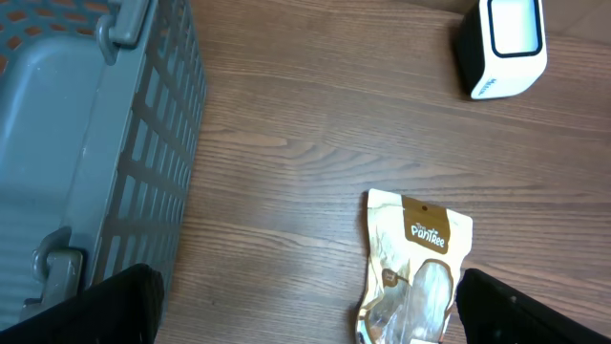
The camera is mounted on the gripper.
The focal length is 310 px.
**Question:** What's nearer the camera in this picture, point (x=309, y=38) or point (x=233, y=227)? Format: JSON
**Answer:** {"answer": "point (x=233, y=227)"}

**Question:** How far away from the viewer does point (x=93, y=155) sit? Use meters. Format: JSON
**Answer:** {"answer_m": 0.149}

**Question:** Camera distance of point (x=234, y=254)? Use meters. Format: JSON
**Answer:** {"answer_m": 0.383}

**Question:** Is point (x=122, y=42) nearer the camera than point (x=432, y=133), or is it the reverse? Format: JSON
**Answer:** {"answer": "point (x=122, y=42)"}

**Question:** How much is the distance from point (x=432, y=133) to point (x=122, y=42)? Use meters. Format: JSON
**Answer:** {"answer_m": 0.392}

